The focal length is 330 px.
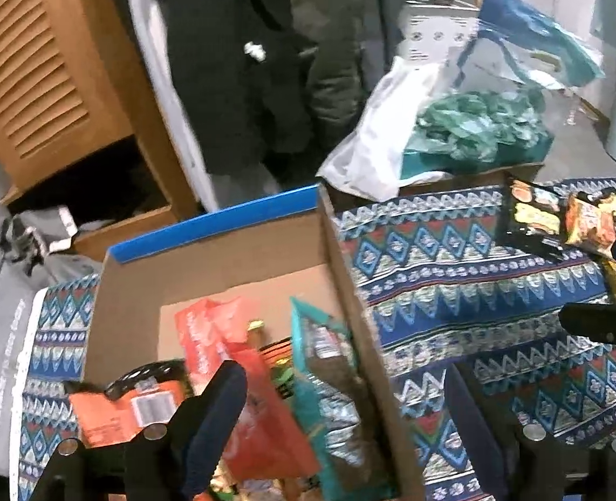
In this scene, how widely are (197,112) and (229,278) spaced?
1.007ft

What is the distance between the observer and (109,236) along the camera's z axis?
753mm

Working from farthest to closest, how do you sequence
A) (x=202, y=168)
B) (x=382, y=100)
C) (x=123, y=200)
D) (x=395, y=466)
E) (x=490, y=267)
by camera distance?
(x=123, y=200)
(x=202, y=168)
(x=382, y=100)
(x=490, y=267)
(x=395, y=466)

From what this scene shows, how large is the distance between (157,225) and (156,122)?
0.817ft

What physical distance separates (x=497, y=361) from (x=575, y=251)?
212 mm

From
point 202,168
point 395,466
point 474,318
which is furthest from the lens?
point 202,168

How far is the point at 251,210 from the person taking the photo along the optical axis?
0.951 feet

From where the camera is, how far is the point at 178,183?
2.439 feet

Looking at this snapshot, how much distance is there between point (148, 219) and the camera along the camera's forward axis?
29.15 inches

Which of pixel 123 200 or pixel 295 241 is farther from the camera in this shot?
pixel 123 200

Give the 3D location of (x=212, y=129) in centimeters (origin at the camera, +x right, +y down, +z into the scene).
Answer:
(-15.9, -20.0, 50.6)

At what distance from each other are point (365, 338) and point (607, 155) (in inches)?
60.36

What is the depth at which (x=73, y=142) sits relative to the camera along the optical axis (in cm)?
54.1

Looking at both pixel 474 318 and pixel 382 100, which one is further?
pixel 382 100

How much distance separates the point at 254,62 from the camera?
1.556 feet

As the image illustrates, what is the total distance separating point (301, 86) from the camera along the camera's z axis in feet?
1.631

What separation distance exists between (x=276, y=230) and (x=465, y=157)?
0.315m

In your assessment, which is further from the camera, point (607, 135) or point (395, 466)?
point (607, 135)

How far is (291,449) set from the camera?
17.9 centimetres

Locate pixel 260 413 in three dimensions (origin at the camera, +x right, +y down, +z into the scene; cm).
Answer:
(-3.3, 10.4, 19.4)

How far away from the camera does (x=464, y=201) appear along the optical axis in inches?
14.56

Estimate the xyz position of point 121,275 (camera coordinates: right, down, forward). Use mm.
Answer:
(-195, 22, 304)

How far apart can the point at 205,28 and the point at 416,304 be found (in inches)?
19.10
